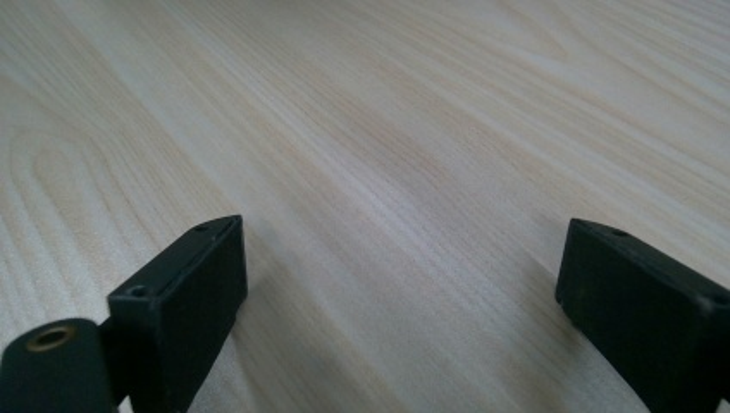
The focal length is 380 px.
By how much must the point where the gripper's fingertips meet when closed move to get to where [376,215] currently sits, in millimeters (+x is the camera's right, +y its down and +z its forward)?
(-5, -4, 0)

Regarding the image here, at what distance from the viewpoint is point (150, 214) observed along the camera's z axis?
113 millimetres

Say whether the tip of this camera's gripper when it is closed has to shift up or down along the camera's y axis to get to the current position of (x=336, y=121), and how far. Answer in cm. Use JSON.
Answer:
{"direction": "up", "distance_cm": 3.6}

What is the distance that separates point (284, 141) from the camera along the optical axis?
0.126 metres

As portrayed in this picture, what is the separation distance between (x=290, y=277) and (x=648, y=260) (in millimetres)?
81

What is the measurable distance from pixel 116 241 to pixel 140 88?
2.46 inches

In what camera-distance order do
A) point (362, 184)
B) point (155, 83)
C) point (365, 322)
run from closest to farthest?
point (365, 322) < point (362, 184) < point (155, 83)

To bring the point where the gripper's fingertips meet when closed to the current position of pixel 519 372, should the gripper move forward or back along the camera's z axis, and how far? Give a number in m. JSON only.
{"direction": "back", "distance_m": 0.020}

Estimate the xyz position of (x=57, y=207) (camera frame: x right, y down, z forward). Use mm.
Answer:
(-95, 0, 115)

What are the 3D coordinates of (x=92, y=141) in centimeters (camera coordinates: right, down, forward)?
(-9.3, -2.2, 12.7)

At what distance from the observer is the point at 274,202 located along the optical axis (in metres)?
0.115

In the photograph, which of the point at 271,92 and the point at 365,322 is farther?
the point at 271,92

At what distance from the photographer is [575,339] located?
0.314 feet

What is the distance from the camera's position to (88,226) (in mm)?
112

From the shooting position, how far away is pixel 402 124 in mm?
129

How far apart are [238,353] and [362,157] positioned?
0.223 feet

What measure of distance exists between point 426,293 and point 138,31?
15.5 centimetres

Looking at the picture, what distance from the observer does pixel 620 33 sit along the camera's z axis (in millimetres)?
152

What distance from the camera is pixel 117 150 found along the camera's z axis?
0.125 meters

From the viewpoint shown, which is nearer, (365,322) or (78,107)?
(365,322)

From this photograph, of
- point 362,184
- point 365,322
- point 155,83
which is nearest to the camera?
point 365,322

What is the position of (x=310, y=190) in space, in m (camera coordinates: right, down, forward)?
(-0.017, -0.005, 0.117)

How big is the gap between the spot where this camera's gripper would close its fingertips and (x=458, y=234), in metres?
0.019

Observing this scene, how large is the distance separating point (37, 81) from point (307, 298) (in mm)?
136

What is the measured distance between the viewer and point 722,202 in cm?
11.4

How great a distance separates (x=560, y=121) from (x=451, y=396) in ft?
0.321

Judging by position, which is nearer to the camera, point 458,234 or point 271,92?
point 458,234
